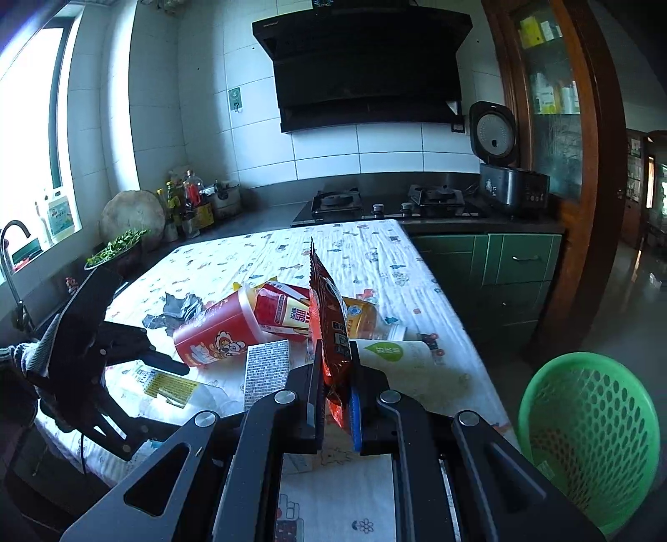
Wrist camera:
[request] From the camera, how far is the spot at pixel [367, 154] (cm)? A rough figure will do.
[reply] Depth: 114 cm.
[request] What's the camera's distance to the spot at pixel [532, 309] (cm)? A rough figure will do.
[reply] Close to 88 cm.
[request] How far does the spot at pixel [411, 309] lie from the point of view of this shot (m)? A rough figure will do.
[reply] The depth is 0.36 m.
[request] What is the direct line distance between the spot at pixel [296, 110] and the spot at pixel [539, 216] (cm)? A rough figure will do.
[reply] Roughly 117 cm in a straight line.
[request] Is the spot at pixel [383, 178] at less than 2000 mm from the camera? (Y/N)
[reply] Y
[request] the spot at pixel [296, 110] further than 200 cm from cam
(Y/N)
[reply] N
